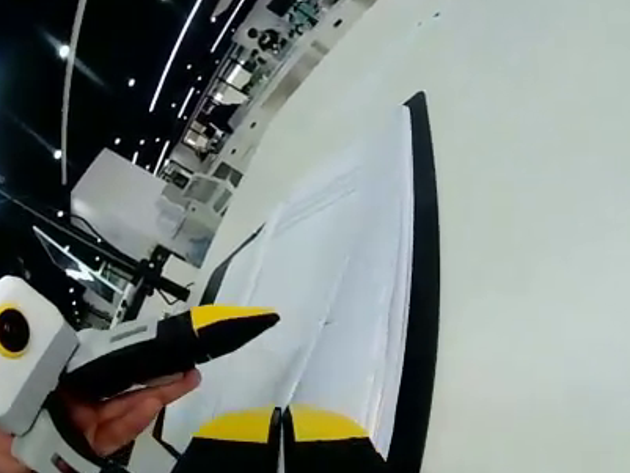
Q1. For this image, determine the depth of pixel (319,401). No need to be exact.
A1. About 15 centimetres.

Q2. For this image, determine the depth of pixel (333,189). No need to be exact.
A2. About 29 centimetres.

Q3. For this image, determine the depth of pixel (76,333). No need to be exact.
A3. About 15 centimetres.

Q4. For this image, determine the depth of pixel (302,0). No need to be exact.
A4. About 465 centimetres.

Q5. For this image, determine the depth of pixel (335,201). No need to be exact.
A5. About 27 centimetres.

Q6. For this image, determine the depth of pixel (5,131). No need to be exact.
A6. About 213 centimetres.

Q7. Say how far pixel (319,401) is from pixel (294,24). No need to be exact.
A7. About 619 centimetres.

